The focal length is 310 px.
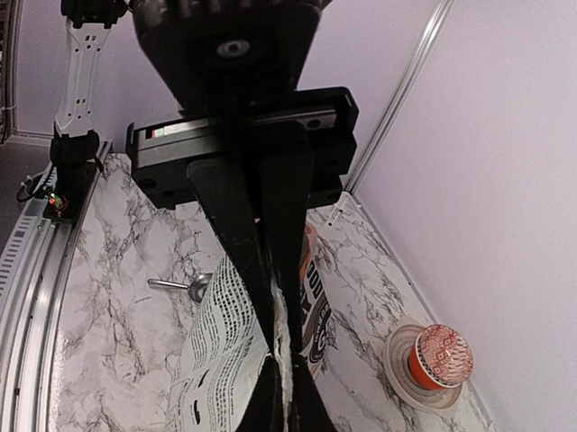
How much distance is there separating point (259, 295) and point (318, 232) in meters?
0.62

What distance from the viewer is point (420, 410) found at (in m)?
0.41

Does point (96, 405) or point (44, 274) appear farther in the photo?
point (44, 274)

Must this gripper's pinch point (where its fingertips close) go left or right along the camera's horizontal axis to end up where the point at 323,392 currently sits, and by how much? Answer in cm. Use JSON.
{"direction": "right", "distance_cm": 6.1}

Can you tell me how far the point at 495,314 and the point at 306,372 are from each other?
2.052 ft

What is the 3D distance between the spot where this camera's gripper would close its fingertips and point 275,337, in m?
0.01

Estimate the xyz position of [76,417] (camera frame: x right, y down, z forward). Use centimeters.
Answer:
(-23.4, 23.3, 24.9)

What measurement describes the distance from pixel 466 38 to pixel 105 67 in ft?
2.97

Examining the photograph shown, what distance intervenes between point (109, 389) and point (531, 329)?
0.69 meters

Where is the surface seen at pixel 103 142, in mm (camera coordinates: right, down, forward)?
(-459, -184, 701)

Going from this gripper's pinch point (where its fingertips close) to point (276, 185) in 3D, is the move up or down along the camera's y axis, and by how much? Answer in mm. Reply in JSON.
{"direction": "up", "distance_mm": 62}

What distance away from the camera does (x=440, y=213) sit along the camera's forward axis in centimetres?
68.3

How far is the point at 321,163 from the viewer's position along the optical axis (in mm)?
149

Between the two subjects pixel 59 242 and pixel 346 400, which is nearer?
pixel 346 400

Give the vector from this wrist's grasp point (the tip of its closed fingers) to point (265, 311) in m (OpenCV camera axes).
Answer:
(-0.007, -0.017, 0.014)

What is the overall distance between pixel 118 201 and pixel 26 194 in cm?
19.8

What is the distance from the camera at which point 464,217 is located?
619 millimetres

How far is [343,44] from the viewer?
71.6cm

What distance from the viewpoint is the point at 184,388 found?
208 millimetres

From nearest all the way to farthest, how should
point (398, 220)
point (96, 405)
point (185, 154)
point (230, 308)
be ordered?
1. point (185, 154)
2. point (230, 308)
3. point (96, 405)
4. point (398, 220)

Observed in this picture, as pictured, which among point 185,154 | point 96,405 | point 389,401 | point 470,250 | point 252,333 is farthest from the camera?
point 470,250

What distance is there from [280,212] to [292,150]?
0.078 feet

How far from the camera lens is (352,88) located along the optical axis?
809 mm

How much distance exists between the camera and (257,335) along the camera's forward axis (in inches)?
7.32

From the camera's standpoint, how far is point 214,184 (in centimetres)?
11.0

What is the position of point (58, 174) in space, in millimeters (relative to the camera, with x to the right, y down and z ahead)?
(-419, -75, 479)

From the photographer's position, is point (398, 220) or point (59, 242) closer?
point (59, 242)
